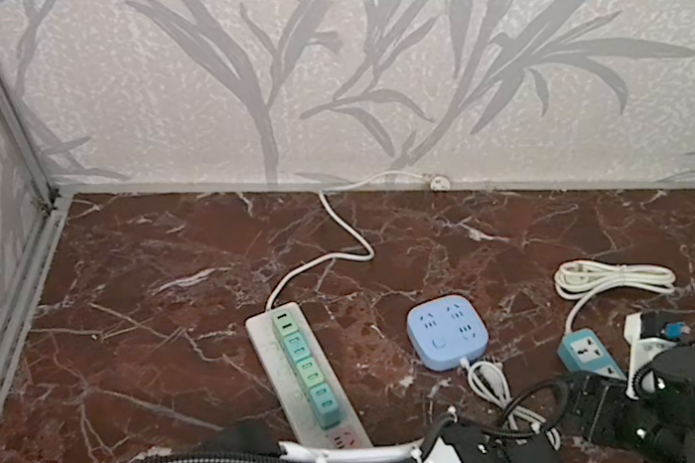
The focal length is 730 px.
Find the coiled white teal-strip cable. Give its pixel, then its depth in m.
(578, 279), 1.099 m
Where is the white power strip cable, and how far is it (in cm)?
(333, 259), 114.6 cm
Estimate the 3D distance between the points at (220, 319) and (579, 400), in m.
0.553
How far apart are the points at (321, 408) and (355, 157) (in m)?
0.496
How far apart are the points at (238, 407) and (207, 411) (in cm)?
4.3
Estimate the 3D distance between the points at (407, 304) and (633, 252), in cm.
38.4
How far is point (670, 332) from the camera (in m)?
0.734
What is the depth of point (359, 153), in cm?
124.6
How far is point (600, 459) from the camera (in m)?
0.942
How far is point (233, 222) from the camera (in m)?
1.216
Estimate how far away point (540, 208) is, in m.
1.233
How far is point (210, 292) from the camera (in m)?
1.115
